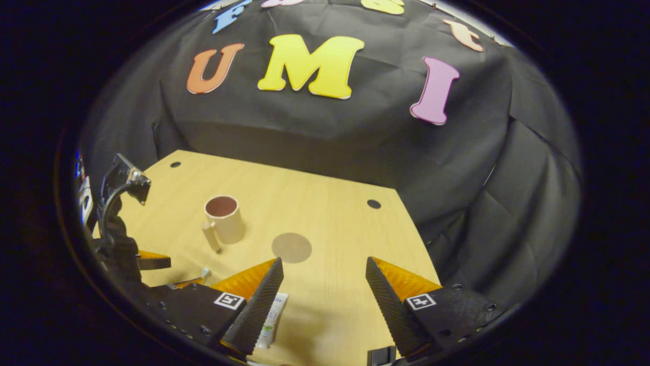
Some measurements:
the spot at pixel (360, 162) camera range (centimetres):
63.6
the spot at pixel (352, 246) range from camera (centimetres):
39.1
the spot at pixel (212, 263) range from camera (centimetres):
26.0
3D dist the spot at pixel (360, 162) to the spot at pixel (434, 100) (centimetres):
40.9
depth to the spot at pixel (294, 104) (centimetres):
54.4
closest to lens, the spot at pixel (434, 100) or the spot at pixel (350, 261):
spot at pixel (350, 261)
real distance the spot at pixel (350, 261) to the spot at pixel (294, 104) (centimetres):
58.8
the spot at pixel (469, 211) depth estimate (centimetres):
57.1
